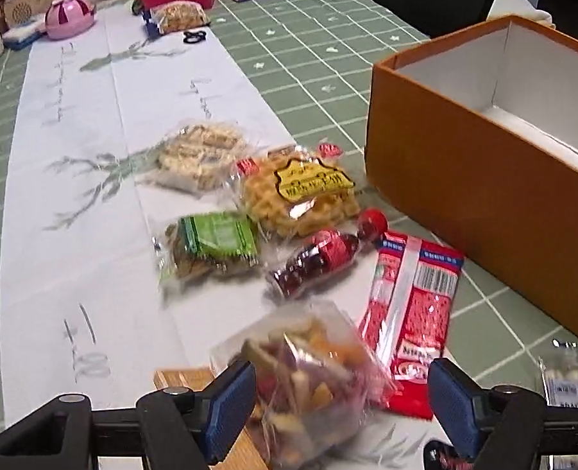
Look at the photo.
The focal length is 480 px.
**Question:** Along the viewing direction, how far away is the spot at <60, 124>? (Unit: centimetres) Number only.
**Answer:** 51.5

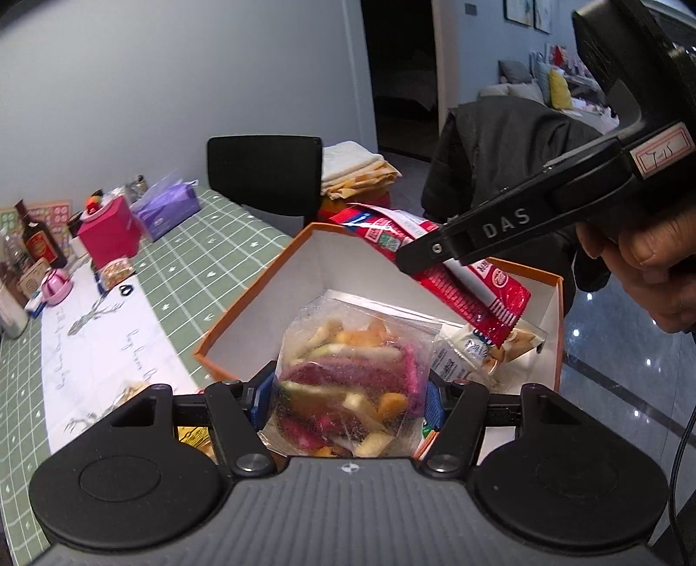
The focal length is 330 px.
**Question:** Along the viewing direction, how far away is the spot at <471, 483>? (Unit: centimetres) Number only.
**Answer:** 5.2

